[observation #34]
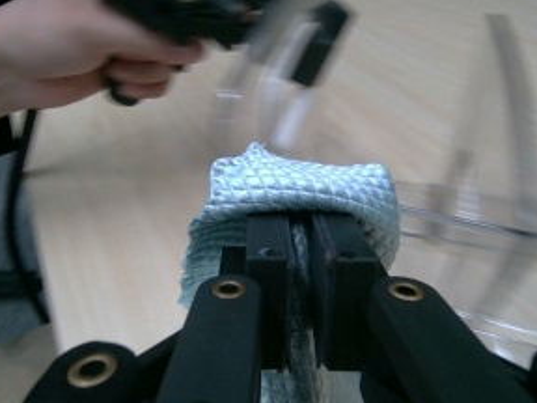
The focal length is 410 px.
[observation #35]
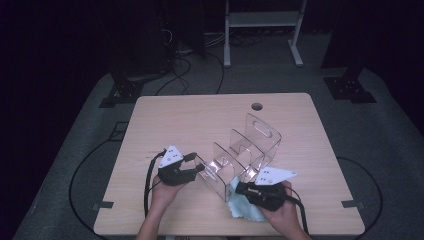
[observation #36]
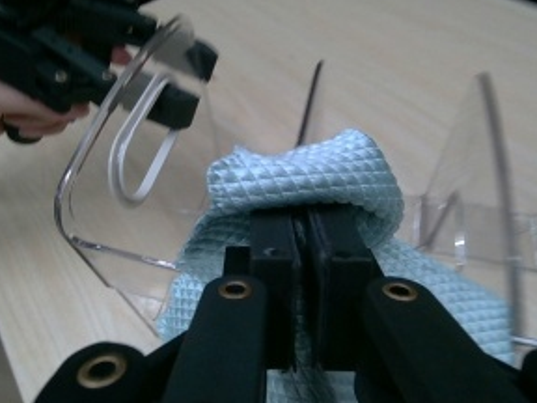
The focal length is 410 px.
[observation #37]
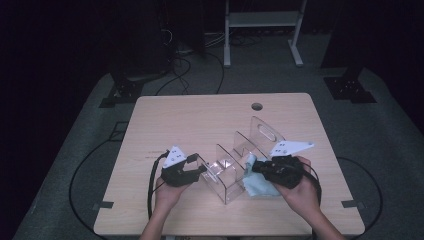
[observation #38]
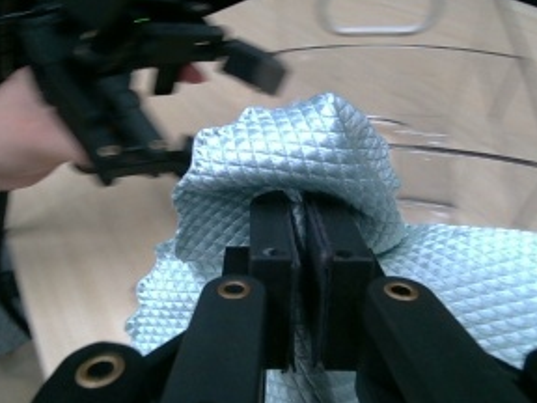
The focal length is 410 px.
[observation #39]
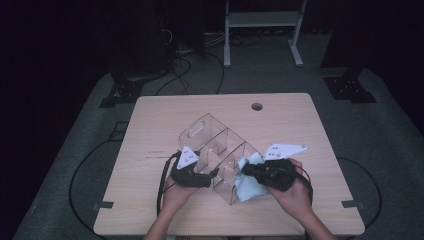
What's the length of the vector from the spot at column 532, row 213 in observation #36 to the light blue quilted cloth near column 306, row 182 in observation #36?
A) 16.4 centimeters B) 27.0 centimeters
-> B
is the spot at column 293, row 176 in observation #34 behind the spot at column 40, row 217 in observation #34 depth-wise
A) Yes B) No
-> B
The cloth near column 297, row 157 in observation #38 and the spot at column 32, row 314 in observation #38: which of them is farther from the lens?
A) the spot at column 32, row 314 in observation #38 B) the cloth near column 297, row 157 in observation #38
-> A
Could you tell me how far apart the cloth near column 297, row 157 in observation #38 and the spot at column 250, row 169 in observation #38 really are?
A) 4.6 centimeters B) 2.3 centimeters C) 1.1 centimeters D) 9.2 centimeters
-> C
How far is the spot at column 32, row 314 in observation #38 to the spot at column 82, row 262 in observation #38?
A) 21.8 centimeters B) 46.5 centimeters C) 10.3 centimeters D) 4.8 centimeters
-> D
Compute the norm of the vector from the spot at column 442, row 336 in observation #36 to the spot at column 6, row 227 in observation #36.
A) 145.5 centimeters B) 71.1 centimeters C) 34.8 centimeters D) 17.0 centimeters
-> C
